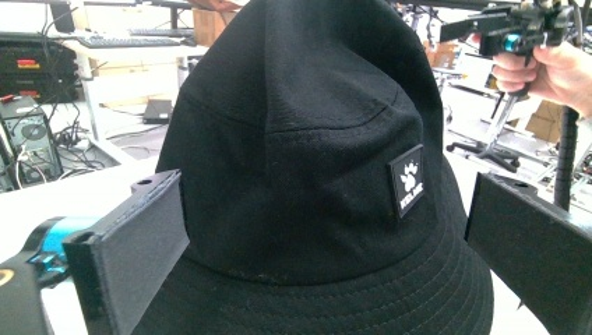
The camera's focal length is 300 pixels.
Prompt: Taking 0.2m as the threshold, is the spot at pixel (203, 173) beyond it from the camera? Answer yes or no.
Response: No.

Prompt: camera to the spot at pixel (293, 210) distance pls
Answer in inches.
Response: Roughly 5.4in.

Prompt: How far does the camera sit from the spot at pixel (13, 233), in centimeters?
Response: It's 37.1cm away.

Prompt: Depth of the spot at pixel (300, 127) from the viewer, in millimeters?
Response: It's roughly 126mm from the lens.

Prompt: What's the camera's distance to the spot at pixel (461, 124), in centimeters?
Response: Roughly 300.8cm.

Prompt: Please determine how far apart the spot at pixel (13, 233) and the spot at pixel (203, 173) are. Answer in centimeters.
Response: I get 38.1cm.

